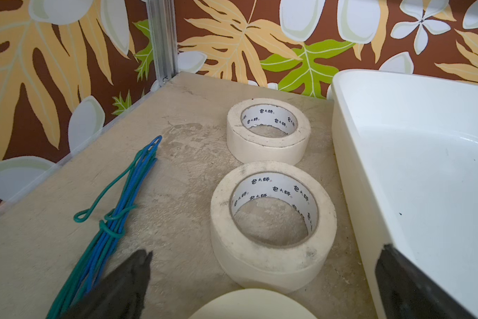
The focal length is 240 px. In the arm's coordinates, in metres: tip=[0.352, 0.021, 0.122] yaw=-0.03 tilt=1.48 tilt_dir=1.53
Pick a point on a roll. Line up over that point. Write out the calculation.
Roll: pixel (251, 305)
Going straight down, the gripper lands: below the picture
Offset right in the picture ~ -0.002 m
Offset up in the picture ~ 0.019 m
Picture right, in the arm's axes = (cos(yaw), sin(yaw)) = (cos(-0.03), sin(-0.03)) = (1.000, -0.030)
Picture up, in the arm's axes = (-sin(yaw), cos(yaw)) = (0.030, 1.000)
Move = offset right * picture right + offset up * picture up = -0.002 * (1.000, -0.030) + 0.019 * (0.030, 1.000) = (-0.001, 0.019) m
Target = tip + move = (0.352, 0.021) + (-0.001, 0.019) = (0.351, 0.040) m
Length of the move = sqrt((-0.001)**2 + 0.019**2) = 0.019 m
Lined up before the move (within 0.02 m)? 0.019 < 0.02, so yes
